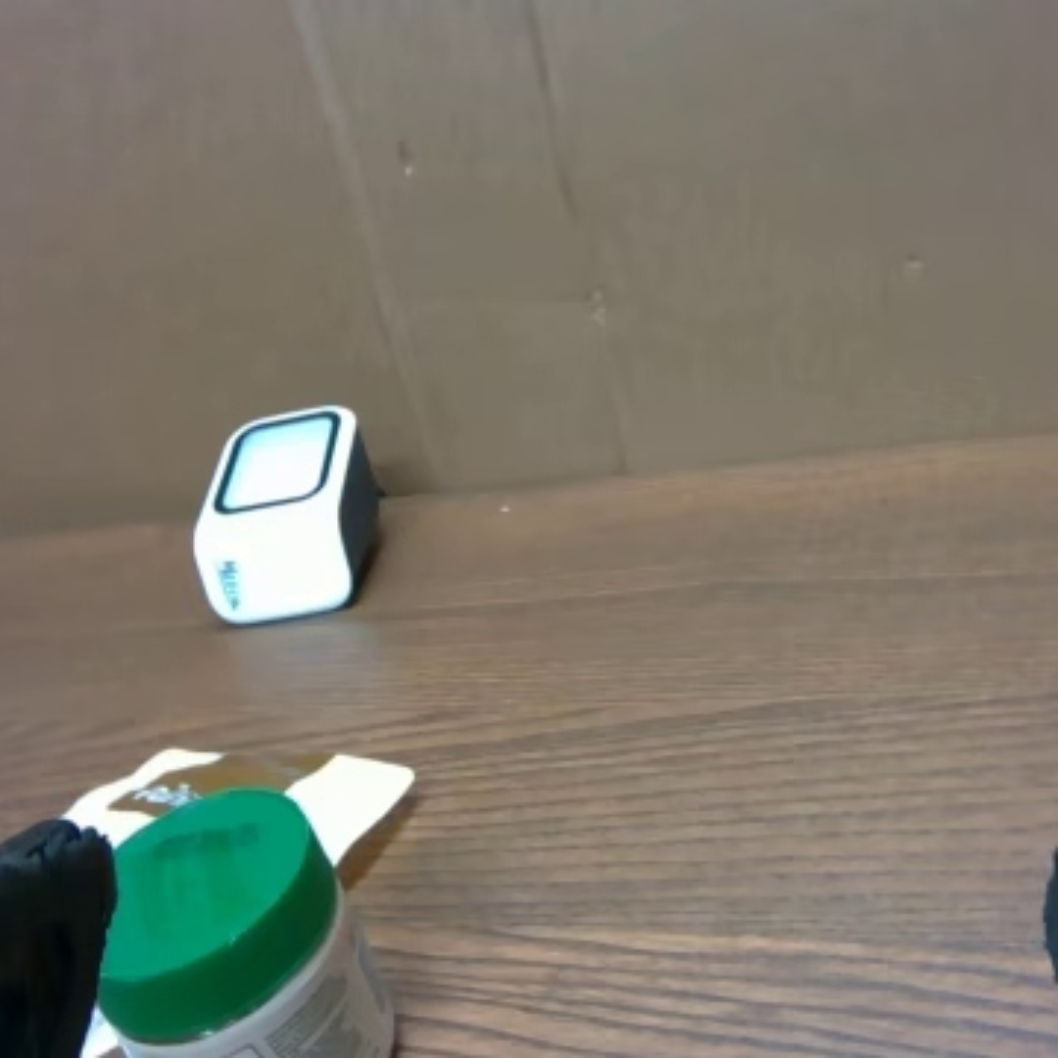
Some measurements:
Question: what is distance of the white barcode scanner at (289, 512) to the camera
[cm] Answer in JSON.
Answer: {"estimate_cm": 55.2}

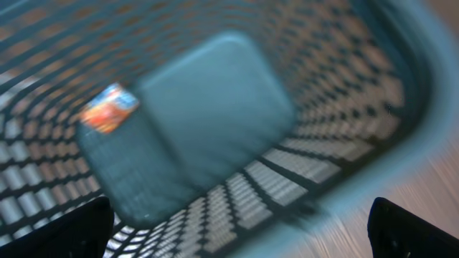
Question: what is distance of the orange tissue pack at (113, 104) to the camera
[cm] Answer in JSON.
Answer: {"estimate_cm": 36.5}

